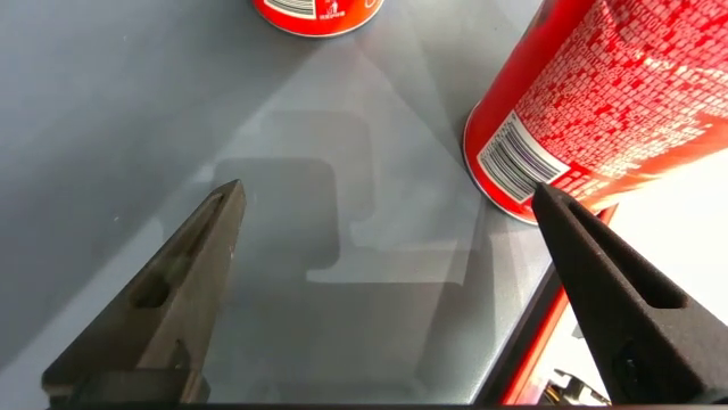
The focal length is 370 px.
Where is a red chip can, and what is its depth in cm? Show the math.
Position in the image: (299, 18)
Endpoints: (266, 18), (370, 18)
Apparent span = 370 - 266 = 104 px
Actual span ~ 4.8 cm
Distance = focal length * actual span / apparent span = 370 * 4.8 / 104 = 17.1 cm
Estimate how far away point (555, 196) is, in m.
0.112
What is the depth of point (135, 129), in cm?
16.0
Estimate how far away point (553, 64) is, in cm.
9.6
